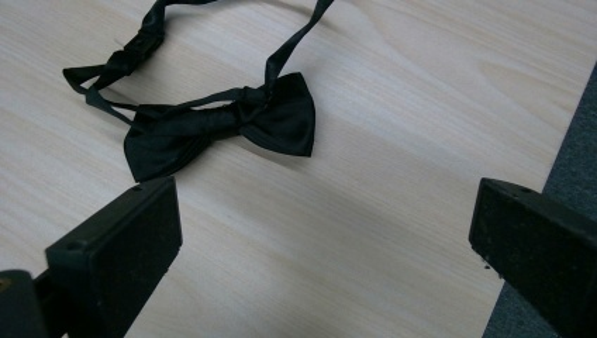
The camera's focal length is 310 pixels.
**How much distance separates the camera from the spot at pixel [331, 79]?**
17.5 centimetres

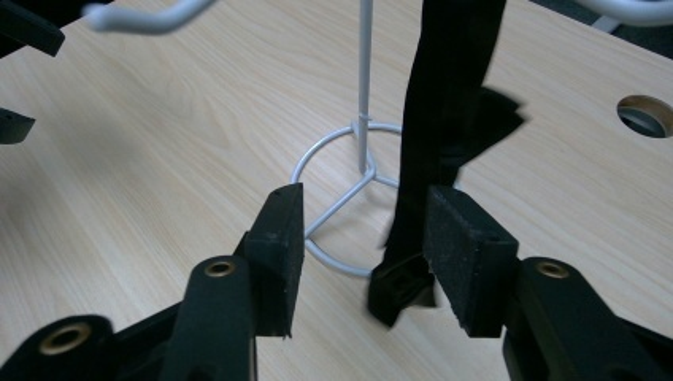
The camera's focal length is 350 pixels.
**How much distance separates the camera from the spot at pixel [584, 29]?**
35.7 centimetres

